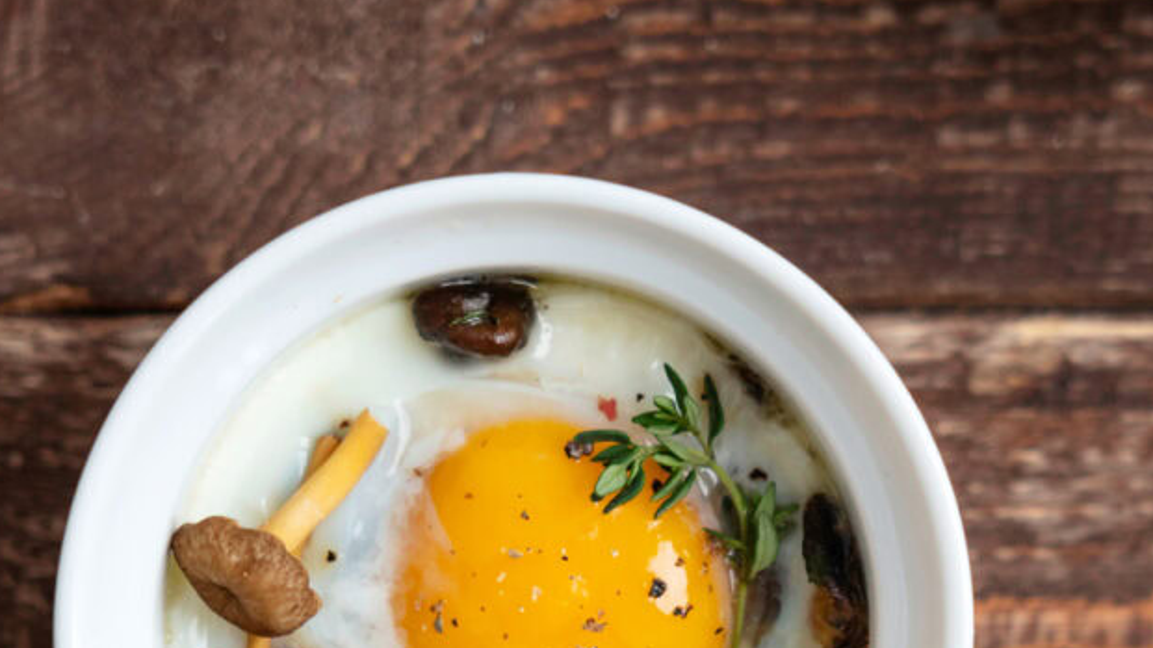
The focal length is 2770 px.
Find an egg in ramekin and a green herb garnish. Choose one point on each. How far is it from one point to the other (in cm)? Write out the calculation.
Egg in ramekin: at (513, 621), depth ≈ 28.5 cm
Green herb garnish: at (682, 470), depth ≈ 28.0 cm
Gap in the image plane ≈ 2.3 cm
Depth gap = 28.5 - 28.0 = 0.5 cm
Total distance = √(gap in the image plane² + depth gap²) = √(2.3² + 0.5²) = 2.4 cm
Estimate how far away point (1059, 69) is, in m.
0.317
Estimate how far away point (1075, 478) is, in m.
0.320
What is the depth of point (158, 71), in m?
0.313
